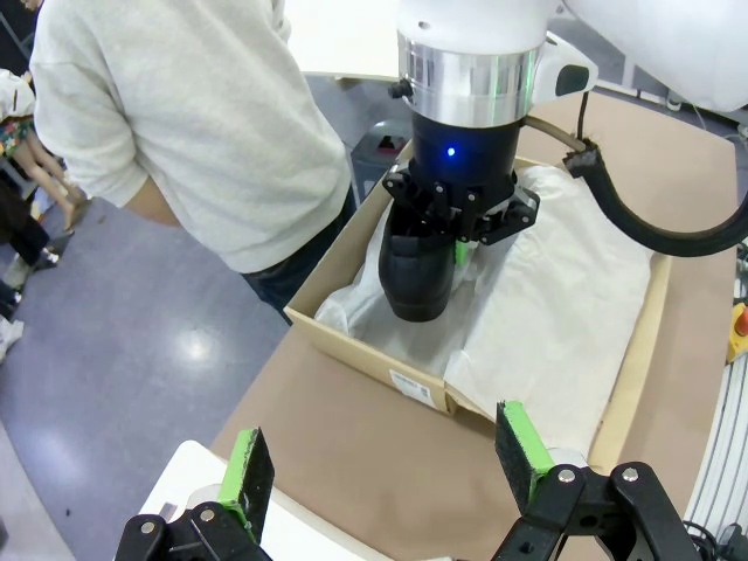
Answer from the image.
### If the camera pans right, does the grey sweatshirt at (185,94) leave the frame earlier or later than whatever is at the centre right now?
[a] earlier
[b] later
[a]

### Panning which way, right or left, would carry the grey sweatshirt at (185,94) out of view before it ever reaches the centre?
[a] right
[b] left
[a]

